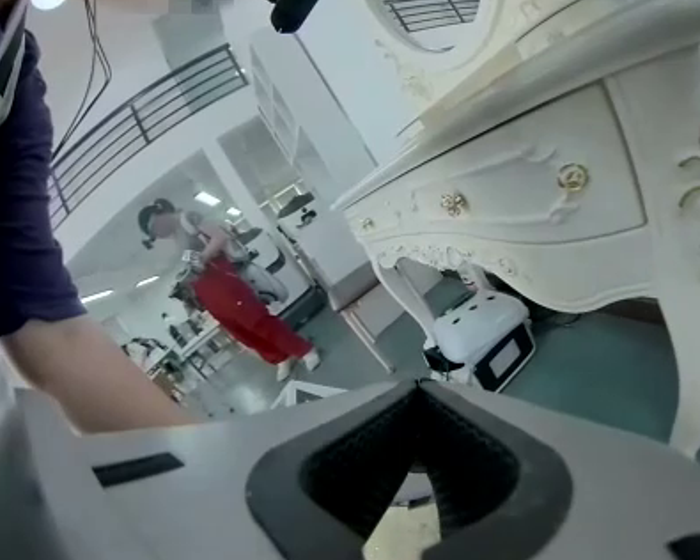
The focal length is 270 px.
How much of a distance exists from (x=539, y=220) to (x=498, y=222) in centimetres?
5.8

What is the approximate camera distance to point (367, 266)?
1.403 metres

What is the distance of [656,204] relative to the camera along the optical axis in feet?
0.346

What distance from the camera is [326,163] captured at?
1.434 meters

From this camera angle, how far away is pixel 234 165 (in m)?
3.247

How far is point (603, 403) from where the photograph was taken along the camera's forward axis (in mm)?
463

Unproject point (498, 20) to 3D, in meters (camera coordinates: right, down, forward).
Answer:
(0.283, -0.557, 0.356)

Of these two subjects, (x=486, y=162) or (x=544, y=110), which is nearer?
(x=544, y=110)

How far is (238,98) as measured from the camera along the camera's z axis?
3.040m

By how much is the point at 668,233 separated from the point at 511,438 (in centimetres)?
19.9

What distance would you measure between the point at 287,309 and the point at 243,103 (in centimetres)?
263.9

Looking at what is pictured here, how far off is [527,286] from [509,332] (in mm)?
534

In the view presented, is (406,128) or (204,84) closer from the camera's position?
(406,128)

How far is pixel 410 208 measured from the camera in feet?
1.567

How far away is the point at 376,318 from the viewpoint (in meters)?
1.586

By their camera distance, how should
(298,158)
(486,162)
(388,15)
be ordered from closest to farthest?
1. (486,162)
2. (388,15)
3. (298,158)

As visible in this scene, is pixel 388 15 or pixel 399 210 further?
pixel 388 15

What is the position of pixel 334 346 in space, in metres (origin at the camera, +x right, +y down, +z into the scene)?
(-0.116, 0.458, 1.893)

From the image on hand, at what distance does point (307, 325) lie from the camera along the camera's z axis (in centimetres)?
266.8

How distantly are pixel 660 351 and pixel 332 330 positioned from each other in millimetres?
1975

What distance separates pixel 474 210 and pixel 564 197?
0.125 metres

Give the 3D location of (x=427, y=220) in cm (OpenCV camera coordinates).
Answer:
(13.3, -10.3, 44.4)

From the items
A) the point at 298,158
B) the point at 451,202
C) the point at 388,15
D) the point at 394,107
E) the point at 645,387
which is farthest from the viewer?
the point at 298,158
